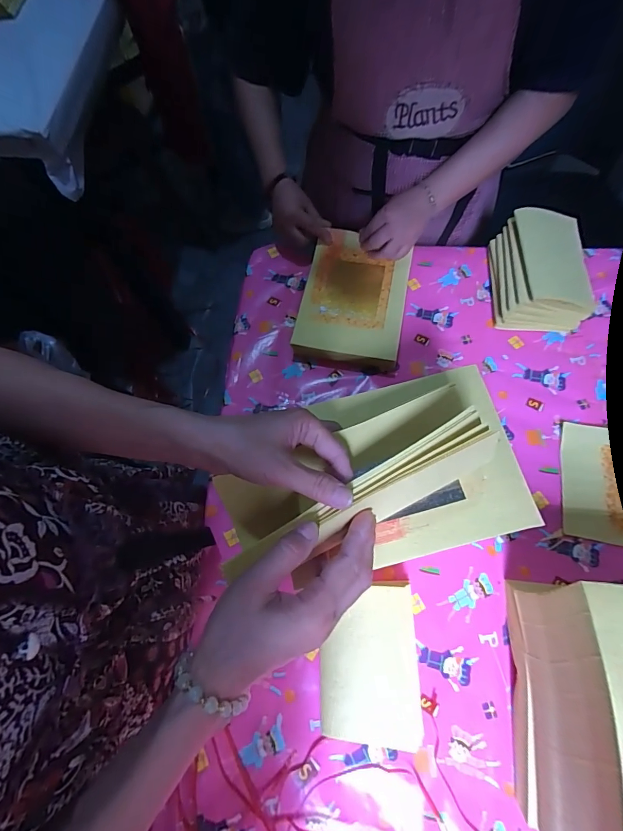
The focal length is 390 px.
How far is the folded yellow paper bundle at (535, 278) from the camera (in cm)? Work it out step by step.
Endpoints: (541, 209), (541, 332)
True span ~ 19.2 cm
Span in the image = 332 - 209 = 123 px
Depth = focal length * true span / span in the image = 390 * 19.2 / 123 = 60.9 cm
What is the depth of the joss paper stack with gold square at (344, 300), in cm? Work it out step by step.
Endpoints: (357, 233), (336, 362)
True span ~ 21.2 cm
Span in the image = sqrt((357 - 336)**2 + (362 - 233)**2) = 131 px
Depth = focal length * true span / span in the image = 390 * 21.2 / 131 = 63.1 cm
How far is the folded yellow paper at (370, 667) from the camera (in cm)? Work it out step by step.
Endpoints: (374, 583), (376, 747)
True span ~ 19.6 cm
Span in the image = sqrt((376 - 374)**2 + (747 - 583)**2) = 164 px
Depth = focal length * true span / span in the image = 390 * 19.6 / 164 = 46.6 cm
